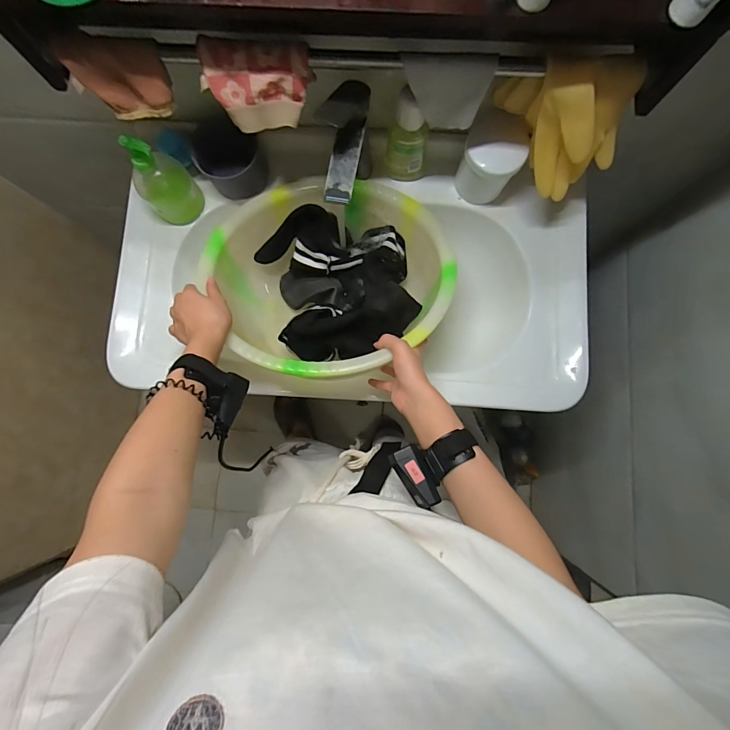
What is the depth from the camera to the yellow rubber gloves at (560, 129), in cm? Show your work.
Opposite edges: (528, 129), (646, 70)
Real span parallel to the image plane: about 17.3 cm
Span in the image = sqrt((646 - 528)^2 + (129 - 70)^2) = 132 px
Focal length: about 380 px
Depth = focal length * real span / span in the image = 380 * 17.3 / 132 = 49.8 cm
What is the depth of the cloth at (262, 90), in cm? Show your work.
Opposite edges: (200, 78), (313, 78)
Real span parallel to the image plane: about 13.9 cm
Span in the image = 313 - 200 = 113 px
Depth = focal length * real span / span in the image = 380 * 13.9 / 113 = 46.7 cm
